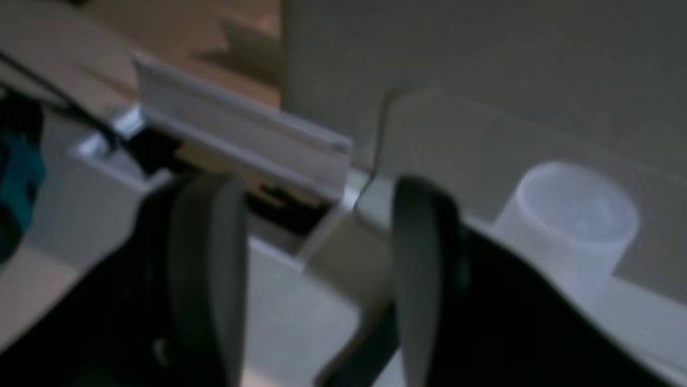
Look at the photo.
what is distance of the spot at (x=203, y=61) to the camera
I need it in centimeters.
around 58.7cm
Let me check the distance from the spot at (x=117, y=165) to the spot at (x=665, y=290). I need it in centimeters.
around 44.2cm
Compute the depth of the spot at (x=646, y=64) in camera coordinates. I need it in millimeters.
around 318mm
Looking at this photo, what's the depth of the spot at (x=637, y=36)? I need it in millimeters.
around 313mm
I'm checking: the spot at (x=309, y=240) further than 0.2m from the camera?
yes
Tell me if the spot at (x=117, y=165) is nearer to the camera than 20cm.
no
